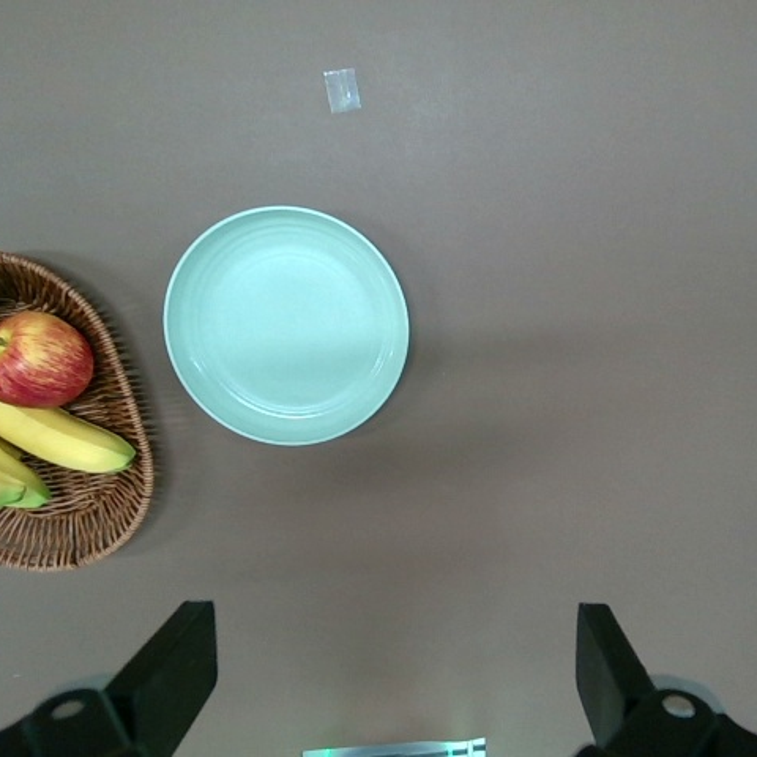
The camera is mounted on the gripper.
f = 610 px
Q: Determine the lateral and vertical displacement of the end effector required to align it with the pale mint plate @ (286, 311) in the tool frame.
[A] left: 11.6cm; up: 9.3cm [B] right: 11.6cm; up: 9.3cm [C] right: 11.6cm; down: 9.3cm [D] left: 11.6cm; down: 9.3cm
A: A
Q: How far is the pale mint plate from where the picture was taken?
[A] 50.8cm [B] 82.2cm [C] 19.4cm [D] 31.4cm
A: A
